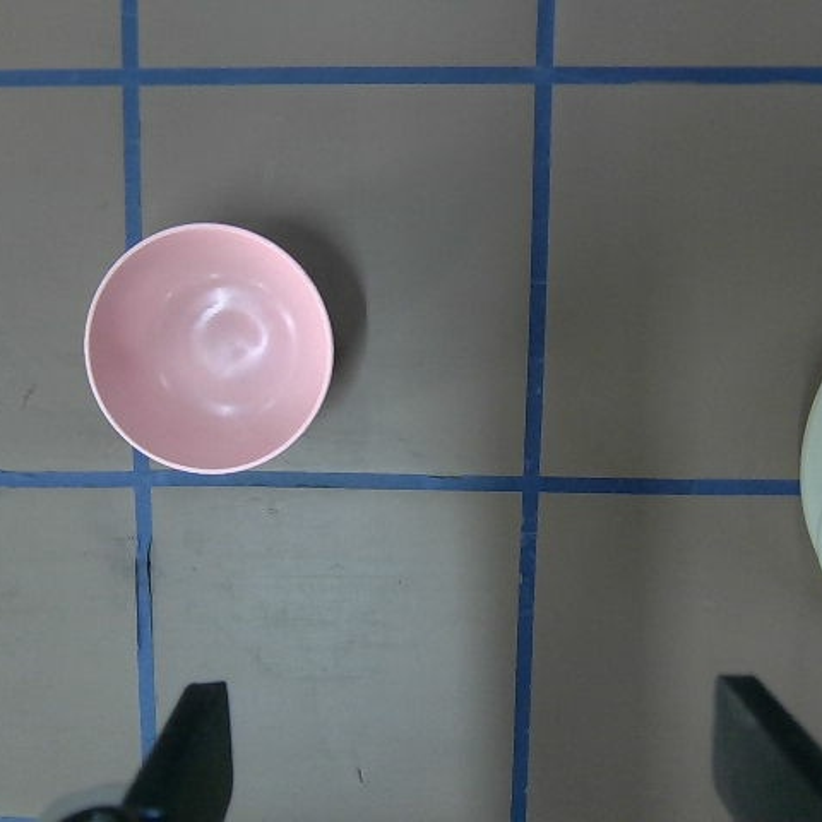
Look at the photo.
Q: To have my jaws aim straight at the small pink bowl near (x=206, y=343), which way in my camera view: up or down?
A: Up, as the camera sees it.
Q: Looking at the image, how far left or right of the fingertips is the small pink bowl, in inches?
A: My estimate is 5.2 inches to the left.
Q: Along the approach axis only, how far from the fingertips to the small pink bowl, in inches?
A: Approximately 12.6 inches.
